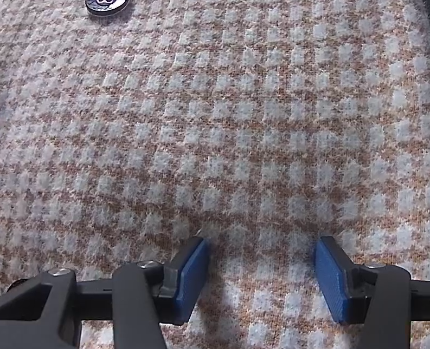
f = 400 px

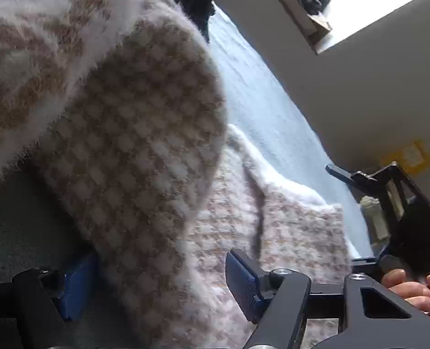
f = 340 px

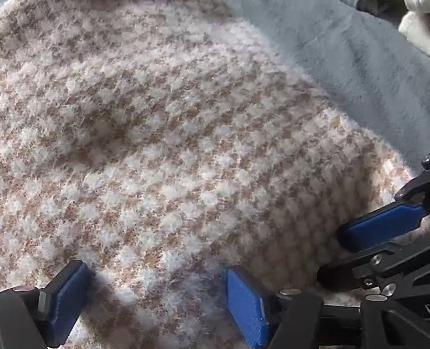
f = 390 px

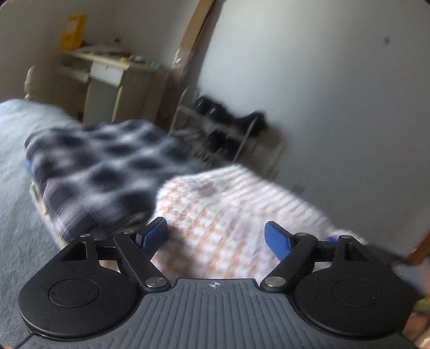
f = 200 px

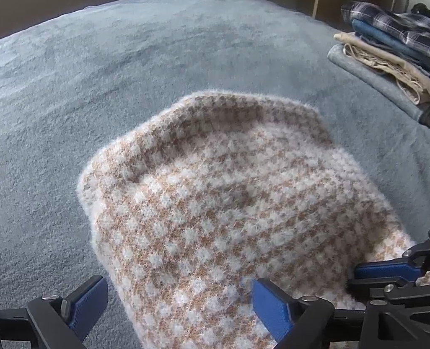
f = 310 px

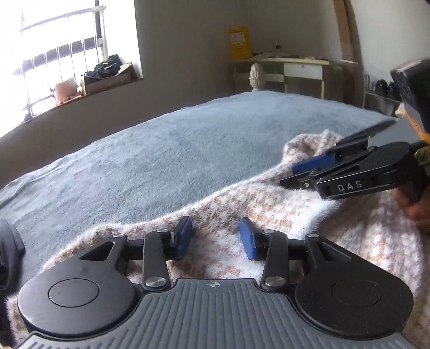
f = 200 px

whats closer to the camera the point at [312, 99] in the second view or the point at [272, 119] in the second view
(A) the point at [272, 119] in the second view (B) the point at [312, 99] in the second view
A
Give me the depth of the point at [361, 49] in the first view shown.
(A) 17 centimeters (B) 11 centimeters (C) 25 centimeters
A
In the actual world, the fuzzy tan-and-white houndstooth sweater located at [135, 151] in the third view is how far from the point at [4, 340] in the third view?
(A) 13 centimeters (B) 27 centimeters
A
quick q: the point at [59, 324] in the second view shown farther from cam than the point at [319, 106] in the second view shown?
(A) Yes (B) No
B
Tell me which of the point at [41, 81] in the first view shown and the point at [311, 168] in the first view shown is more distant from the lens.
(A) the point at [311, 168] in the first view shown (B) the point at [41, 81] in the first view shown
B
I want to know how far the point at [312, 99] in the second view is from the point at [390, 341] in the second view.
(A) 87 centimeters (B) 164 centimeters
B
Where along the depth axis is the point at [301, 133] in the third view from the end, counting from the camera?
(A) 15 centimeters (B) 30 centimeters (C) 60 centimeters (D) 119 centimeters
D
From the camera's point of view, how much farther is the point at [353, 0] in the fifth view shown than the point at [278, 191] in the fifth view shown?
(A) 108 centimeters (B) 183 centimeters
A
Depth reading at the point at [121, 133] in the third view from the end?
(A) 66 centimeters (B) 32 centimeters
B
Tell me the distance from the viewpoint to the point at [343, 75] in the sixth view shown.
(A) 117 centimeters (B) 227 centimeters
A
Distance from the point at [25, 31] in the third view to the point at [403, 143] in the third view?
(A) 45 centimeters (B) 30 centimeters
B
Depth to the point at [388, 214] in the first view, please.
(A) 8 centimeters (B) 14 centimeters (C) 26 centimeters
B
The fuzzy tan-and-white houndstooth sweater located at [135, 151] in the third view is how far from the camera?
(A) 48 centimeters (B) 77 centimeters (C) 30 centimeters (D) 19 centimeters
D
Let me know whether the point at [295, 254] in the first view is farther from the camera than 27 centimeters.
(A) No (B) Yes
A
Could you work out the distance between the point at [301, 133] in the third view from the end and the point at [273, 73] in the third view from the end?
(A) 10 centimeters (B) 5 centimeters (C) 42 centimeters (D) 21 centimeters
C
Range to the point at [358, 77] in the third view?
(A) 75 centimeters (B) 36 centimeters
B
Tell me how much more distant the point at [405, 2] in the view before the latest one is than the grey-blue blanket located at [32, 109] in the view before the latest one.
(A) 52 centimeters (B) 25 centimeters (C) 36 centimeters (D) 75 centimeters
D
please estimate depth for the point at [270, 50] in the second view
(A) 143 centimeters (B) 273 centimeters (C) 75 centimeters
A
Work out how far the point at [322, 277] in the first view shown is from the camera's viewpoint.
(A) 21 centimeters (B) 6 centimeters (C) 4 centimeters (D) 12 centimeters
D
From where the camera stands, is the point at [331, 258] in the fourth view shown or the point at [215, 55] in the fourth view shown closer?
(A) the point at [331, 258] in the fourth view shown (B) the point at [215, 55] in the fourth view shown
A
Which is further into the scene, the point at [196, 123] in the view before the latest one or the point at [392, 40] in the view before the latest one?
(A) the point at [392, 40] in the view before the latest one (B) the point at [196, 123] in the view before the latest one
A
